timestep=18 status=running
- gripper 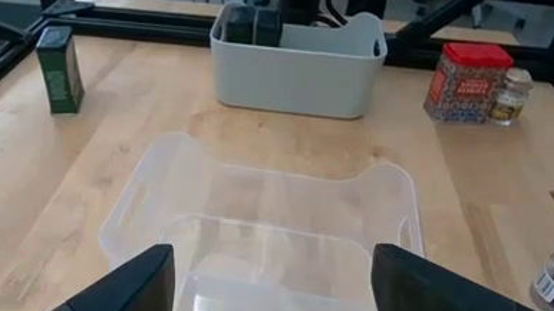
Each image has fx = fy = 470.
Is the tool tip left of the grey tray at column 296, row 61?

Yes.

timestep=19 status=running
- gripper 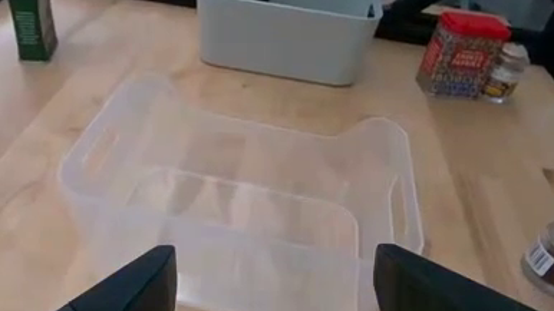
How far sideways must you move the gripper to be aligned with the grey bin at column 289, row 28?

51 mm right.

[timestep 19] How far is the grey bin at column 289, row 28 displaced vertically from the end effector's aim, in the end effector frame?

50 mm up.

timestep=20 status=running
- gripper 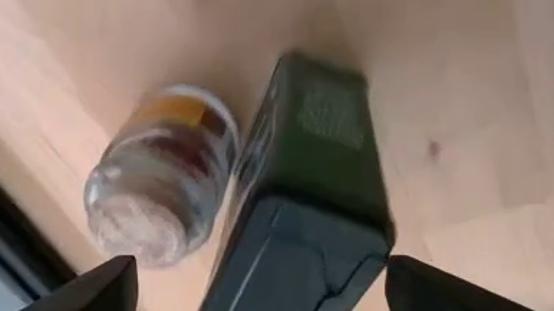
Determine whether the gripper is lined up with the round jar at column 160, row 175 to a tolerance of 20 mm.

No.

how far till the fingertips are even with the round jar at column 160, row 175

About 26 mm.

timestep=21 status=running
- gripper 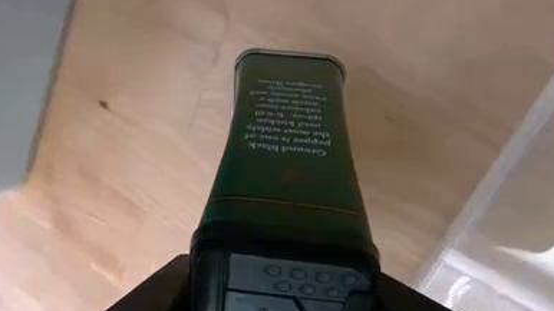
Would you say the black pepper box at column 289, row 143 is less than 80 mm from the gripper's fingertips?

Yes.

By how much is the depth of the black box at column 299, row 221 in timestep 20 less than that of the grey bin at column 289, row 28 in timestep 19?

380 mm.

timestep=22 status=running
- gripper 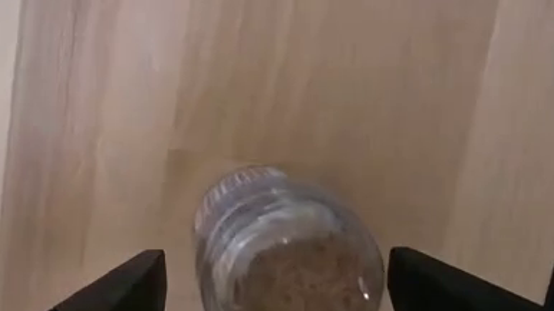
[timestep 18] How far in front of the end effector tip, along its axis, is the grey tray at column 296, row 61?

About 417 mm.

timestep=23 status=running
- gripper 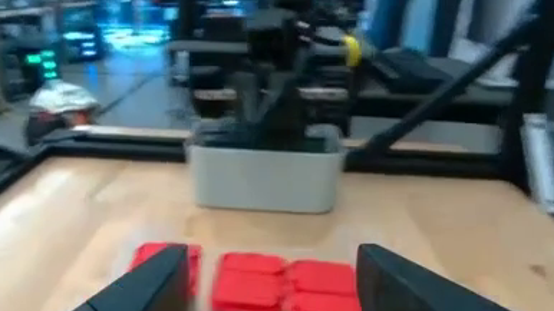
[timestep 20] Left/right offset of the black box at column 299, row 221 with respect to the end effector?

4 mm right.

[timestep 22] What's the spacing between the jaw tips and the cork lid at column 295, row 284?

About 21 mm.

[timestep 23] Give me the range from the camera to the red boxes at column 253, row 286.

About 297 mm.

